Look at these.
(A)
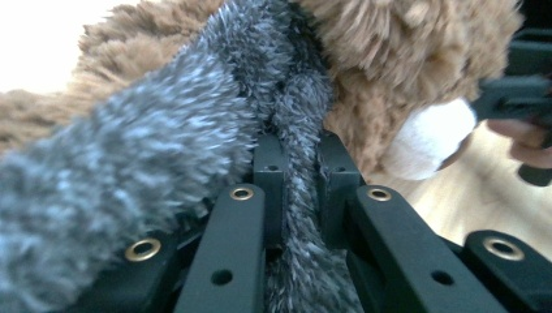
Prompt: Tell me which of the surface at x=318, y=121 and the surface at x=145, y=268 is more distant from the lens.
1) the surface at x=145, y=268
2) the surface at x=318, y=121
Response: 2

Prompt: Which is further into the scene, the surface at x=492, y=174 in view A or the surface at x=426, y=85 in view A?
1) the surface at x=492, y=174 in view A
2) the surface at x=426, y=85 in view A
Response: 1

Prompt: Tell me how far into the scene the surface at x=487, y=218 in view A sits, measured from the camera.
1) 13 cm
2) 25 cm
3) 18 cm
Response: 2

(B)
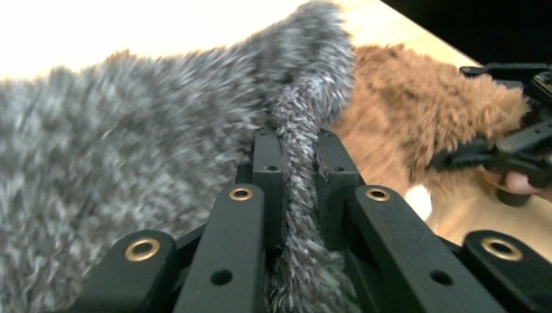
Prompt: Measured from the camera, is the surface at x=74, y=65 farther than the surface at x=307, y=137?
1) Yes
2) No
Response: 1

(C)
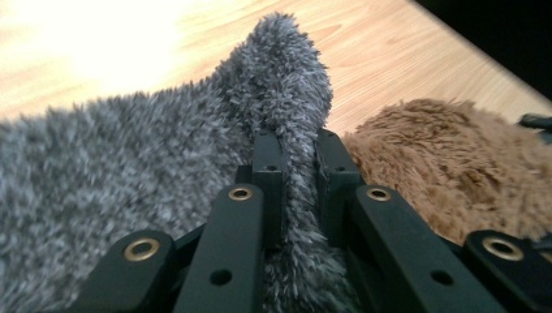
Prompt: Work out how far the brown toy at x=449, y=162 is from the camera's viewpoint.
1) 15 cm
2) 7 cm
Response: 1

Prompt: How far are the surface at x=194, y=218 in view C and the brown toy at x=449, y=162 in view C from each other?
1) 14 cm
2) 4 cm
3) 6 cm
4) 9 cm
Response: 1

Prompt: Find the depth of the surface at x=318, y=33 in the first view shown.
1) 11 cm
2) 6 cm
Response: 1

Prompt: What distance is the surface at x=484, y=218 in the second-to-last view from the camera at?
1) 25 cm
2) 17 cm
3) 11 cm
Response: 1

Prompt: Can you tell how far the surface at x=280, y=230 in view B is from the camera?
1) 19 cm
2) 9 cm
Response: 2

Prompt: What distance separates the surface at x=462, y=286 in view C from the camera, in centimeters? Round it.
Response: 5 cm

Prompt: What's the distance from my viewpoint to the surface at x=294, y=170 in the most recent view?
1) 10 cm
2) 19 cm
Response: 1

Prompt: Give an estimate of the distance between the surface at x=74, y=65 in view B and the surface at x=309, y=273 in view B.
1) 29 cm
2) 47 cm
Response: 1

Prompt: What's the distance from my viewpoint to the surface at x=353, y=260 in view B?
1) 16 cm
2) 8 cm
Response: 2

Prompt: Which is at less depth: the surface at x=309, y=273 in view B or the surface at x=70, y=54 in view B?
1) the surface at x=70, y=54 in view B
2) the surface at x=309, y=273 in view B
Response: 2

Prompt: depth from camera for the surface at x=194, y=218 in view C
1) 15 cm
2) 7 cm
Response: 1

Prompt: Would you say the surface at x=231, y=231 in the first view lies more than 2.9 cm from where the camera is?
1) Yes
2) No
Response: 1

